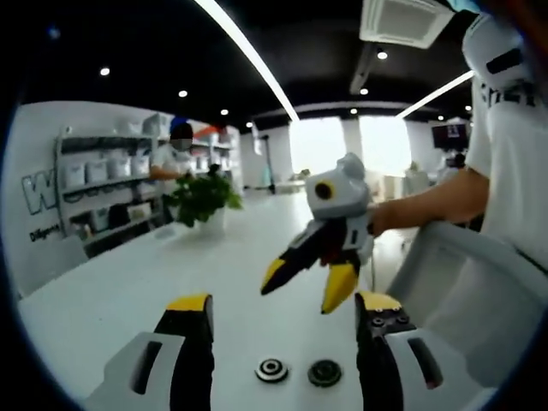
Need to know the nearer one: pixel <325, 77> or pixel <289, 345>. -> pixel <289, 345>
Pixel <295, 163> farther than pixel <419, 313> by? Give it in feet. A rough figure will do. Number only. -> 16
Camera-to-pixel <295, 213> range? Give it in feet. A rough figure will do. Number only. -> 4
